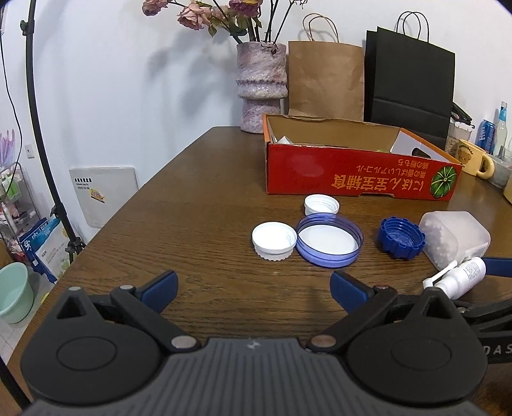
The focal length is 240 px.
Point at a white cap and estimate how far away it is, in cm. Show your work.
Location: (274, 240)
Opposite edges: (252, 241), (296, 241)
Apparent span = 296 - 252 = 44 px
Physical span ≈ 4.0 cm
Distance from the camera = focal length · physical span / apparent span = 240 · 4.0 / 44 = 21.8 cm
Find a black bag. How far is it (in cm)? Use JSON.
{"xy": [411, 83], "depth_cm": 44.9}
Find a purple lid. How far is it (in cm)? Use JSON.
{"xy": [329, 240], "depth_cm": 23.2}
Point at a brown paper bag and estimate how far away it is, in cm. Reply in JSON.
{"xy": [325, 80], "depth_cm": 53.4}
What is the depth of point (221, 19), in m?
0.46
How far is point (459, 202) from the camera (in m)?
0.32
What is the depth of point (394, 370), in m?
0.04
